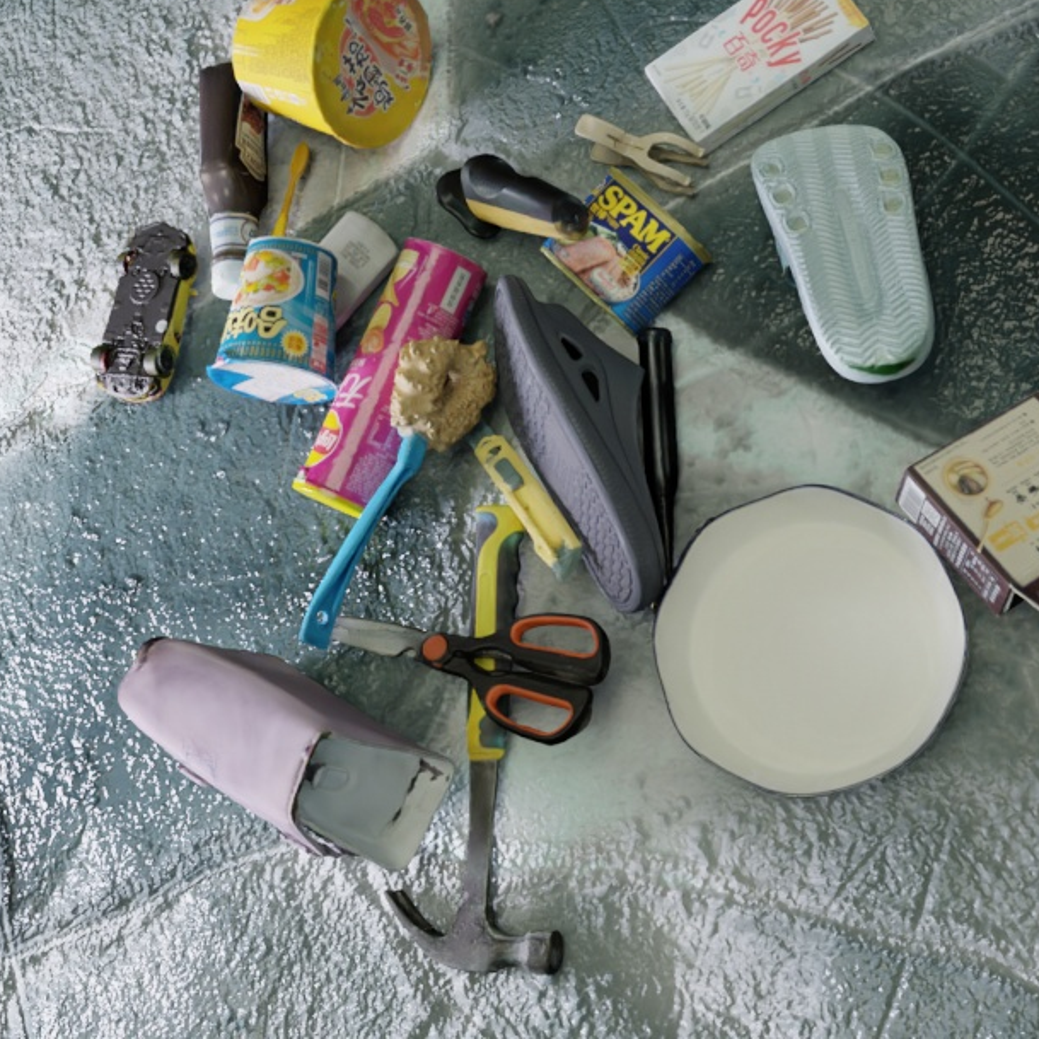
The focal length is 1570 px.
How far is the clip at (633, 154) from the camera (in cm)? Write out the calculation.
Edge pixels: (579, 116), (705, 166)
True span across the view ~ 10.3 cm
Span in the image = sqrt((705 - 579)**2 + (166 - 116)**2) = 136 px
Distance = focal length * true span / span in the image = 1570 * 10.3 / 136 = 118.9 cm
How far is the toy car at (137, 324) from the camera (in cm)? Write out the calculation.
Edge pixels: (174, 226), (121, 400)
True span across the view ~ 15.2 cm
Span in the image = sqrt((174 - 121)**2 + (400 - 226)**2) = 182 px
Distance = focal length * true span / span in the image = 1570 * 15.2 / 182 = 131.1 cm
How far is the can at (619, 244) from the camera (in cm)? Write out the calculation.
Edge pixels: (588, 196), (686, 286)
True span across the view ~ 9.9 cm
Span in the image = sqrt((686 - 588)**2 + (286 - 196)**2) = 133 px
Distance = focal length * true span / span in the image = 1570 * 9.9 / 133 = 116.9 cm
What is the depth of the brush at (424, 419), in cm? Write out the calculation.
Edge pixels: (442, 337), (328, 647)
True span across the view ~ 24.0 cm
Span in the image = sqrt((442 - 328)**2 + (647 - 337)**2) = 330 px
Distance = focal length * true span / span in the image = 1570 * 24.0 / 330 = 114.2 cm
